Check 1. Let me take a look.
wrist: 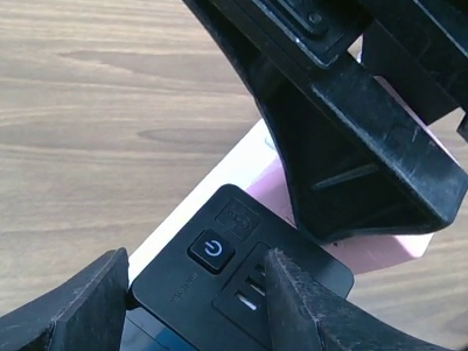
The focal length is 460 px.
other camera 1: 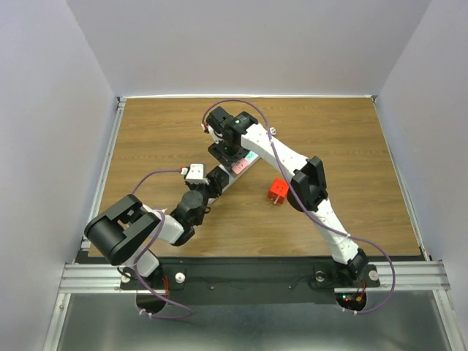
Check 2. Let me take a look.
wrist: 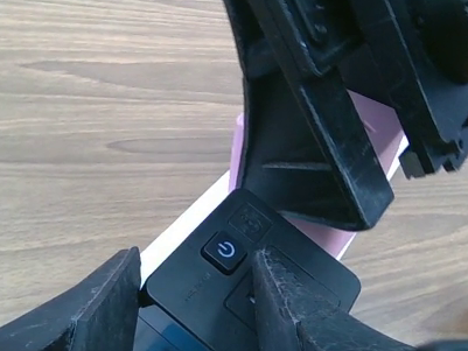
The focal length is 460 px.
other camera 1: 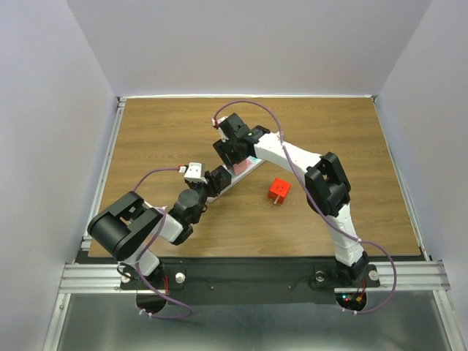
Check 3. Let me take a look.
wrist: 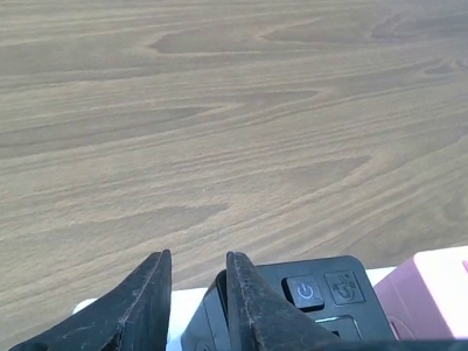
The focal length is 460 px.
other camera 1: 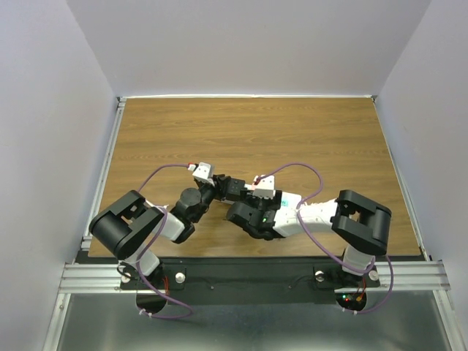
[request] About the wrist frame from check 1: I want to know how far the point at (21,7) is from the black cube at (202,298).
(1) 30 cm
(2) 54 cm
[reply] (1)
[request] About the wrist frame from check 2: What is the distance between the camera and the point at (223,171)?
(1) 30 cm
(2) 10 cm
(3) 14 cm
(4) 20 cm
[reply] (1)
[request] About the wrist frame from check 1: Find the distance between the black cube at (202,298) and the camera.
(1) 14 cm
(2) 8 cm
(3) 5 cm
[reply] (1)
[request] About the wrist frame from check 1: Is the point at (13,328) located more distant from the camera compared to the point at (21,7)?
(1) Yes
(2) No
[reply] (2)
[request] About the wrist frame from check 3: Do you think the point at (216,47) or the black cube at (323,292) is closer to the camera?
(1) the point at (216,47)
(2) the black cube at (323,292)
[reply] (2)
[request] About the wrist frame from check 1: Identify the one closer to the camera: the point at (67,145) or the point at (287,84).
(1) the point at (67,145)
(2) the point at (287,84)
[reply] (2)
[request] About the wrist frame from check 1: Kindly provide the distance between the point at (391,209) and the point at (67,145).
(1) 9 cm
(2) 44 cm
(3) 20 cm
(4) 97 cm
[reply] (3)
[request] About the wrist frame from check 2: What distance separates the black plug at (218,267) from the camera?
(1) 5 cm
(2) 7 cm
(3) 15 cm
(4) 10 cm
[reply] (3)
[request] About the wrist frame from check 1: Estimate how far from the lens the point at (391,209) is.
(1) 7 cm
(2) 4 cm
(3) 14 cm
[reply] (3)
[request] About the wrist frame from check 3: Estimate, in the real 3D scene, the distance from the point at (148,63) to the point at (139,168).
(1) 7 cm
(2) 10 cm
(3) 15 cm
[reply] (2)
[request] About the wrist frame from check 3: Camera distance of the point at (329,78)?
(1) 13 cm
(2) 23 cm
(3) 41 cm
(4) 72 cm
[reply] (3)
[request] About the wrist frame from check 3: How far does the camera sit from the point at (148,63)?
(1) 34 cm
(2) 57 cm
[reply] (1)
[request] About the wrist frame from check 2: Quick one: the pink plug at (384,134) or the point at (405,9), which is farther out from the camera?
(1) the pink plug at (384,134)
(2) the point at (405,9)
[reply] (1)
